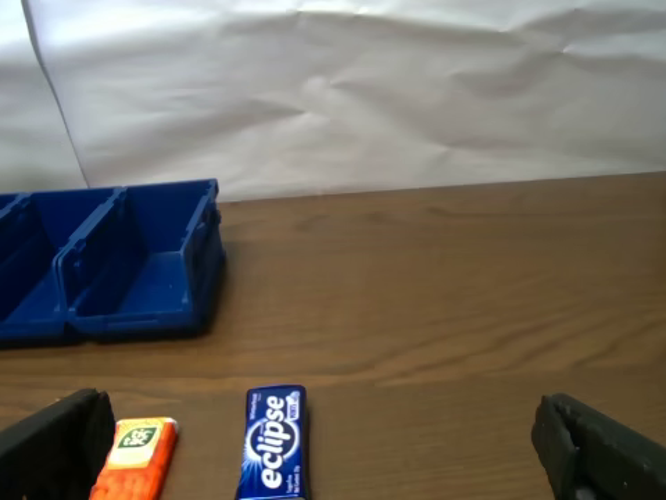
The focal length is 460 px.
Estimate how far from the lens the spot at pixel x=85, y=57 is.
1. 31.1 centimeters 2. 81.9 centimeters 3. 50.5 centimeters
3
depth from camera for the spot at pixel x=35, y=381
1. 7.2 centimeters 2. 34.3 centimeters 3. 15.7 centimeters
2
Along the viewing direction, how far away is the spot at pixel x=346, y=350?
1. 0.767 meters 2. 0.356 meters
2
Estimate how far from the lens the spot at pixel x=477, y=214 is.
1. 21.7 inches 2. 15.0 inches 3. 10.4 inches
1
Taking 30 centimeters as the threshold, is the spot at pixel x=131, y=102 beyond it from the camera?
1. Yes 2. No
1
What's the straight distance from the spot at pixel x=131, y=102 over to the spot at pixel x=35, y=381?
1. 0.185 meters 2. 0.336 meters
2
